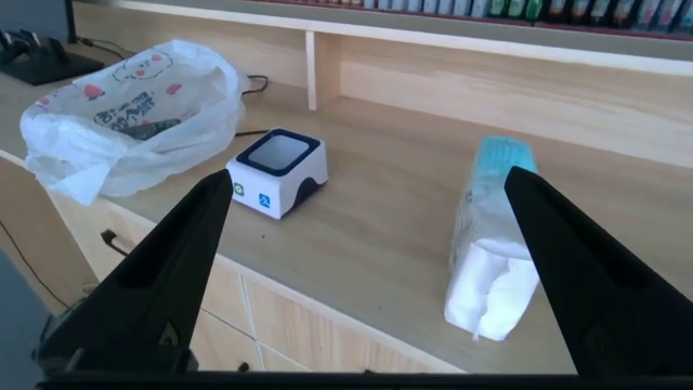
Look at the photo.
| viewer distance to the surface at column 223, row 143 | 21.9 in |
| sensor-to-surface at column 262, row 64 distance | 30.9 in |
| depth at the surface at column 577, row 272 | 3.4 in |
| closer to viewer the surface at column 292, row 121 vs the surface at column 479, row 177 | The surface at column 479, row 177 |
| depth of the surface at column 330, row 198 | 17.3 in |
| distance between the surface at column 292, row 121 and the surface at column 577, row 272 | 22.7 in |
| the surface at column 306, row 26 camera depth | 24.7 in |
